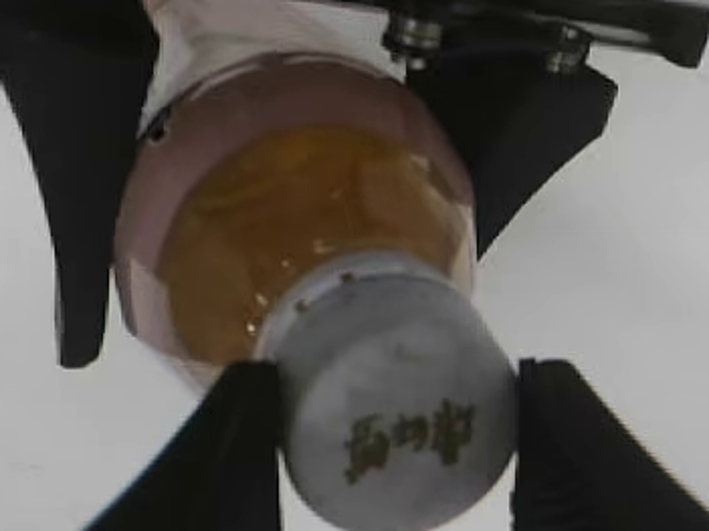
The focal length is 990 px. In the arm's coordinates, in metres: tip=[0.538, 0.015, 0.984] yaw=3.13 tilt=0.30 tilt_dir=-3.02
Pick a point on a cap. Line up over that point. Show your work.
Cap: at (394, 370)
Spot straight below the gripper: (401, 439)
Error right in the image ≈ -0.003 m
Error up in the image ≈ 0.012 m
Image right, in the arm's axes = (cos(yaw), sin(yaw)) = (cos(3.13), sin(3.13)) = (-1.000, 0.012)
Image up, in the arm's axes = (-sin(yaw), cos(yaw)) = (-0.012, -1.000)
Move = error right * image right + error up * image up = -0.003 * (-1.000, 0.012) + 0.012 * (-0.012, -1.000) = (0.003, -0.012) m
New position = tip + move = (0.538, 0.015) + (0.003, -0.012) = (0.541, 0.003) m
Length of the move = sqrt(0.003^2 + (-0.012)^2) = 0.012 m
Lined up before the move (within 0.02 m)? 0.012 < 0.02, so yes
